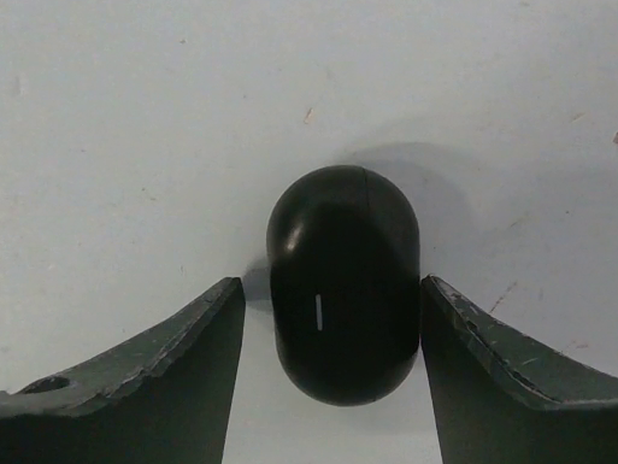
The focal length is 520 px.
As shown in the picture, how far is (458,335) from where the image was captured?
10.0 cm

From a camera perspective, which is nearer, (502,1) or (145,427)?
(145,427)

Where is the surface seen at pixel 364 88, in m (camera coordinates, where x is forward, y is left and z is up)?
(0.135, -0.015, 0.038)

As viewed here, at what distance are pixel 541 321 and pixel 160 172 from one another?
0.12m

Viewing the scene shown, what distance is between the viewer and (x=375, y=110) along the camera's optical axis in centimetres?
13.7

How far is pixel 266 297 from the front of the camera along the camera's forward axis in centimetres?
15.3

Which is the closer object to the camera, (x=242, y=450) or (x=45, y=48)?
(x=45, y=48)

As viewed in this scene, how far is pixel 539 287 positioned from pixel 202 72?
11.4 centimetres

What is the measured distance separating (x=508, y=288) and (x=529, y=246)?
0.047ft

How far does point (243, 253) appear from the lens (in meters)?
0.15

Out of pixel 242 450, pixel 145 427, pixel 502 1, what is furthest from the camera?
pixel 242 450

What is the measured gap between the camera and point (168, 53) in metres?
0.13

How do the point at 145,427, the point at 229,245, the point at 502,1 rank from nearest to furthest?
the point at 145,427, the point at 502,1, the point at 229,245

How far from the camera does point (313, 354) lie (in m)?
0.13

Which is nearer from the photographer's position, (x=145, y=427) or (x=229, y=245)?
(x=145, y=427)

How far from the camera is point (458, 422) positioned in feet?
0.33

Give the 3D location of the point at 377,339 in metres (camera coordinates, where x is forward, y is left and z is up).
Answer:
(0.132, -0.018, -0.027)

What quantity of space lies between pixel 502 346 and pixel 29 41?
131 millimetres

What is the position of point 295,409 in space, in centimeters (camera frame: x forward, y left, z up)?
(16.6, 0.4, -5.7)

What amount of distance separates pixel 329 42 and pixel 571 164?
0.07m

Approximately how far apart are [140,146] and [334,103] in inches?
2.09

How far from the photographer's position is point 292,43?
13.2 centimetres

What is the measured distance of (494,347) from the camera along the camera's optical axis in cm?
9.1
